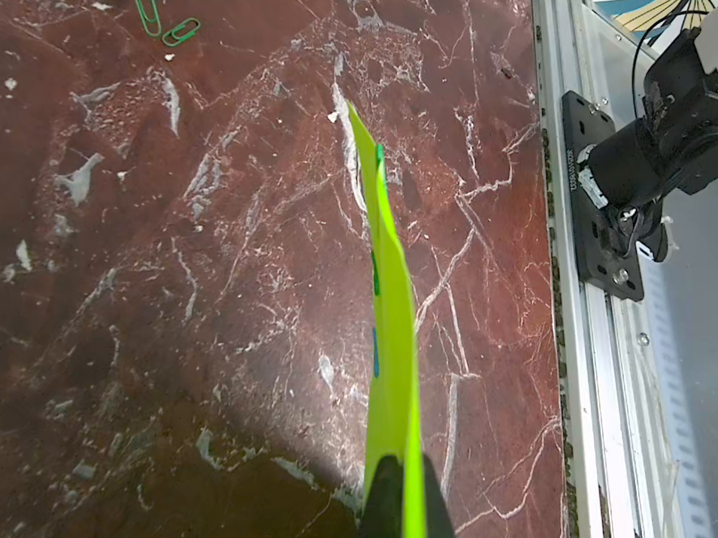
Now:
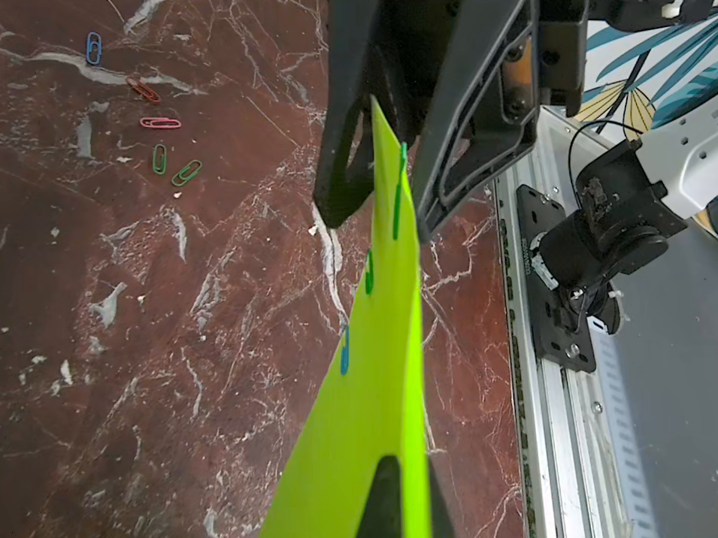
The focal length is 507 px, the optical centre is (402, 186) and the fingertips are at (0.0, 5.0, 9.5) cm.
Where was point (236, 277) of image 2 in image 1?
[240, 161]
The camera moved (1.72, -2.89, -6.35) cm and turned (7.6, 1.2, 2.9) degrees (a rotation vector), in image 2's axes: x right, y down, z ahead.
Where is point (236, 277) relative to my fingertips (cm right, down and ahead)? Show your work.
In image 1: (240, 161)
Lens distortion: small, but non-square pixels can throw off triangulation
Depth ≈ 34.0 cm
Right of the camera ≈ -11.2 cm
Down from the camera ≈ 5.7 cm
From the fingertips = (right, down, depth) - fingertips = (-11.2, 5.7, 34.0) - (0.0, 5.0, 9.5) = (-11.2, 0.7, 24.5) cm
Would the fingertips close on that exact spot? no
